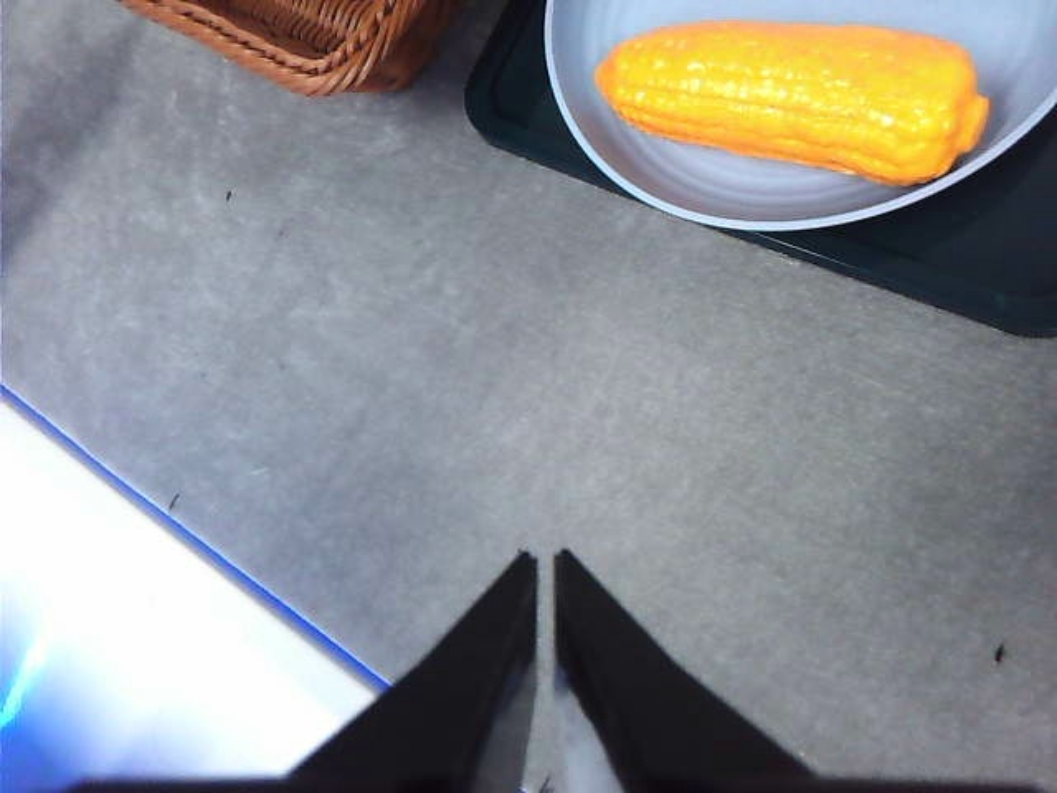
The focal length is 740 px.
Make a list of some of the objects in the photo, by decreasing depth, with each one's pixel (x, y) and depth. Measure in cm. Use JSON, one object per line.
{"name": "brown wicker basket", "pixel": [306, 47], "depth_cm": 38.3}
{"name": "gray plate", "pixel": [1013, 47], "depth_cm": 26.4}
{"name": "black tray", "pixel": [983, 248], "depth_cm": 26.0}
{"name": "yellow toy corn", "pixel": [879, 104], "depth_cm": 23.6}

